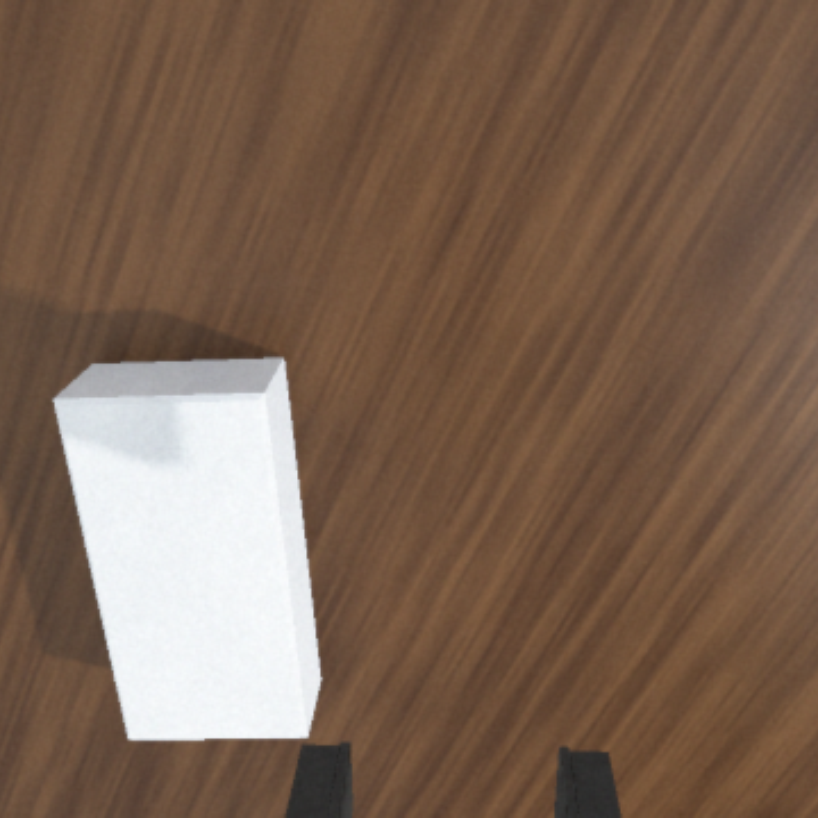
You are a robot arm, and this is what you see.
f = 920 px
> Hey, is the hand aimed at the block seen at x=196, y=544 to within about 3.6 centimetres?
no
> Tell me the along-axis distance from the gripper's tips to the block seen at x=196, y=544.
Approximately 6.5 centimetres.
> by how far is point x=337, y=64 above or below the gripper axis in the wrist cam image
That's 10.2 centimetres up, gripper frame.
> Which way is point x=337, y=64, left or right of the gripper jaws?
Left for point x=337, y=64.
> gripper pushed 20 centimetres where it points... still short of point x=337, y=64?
no
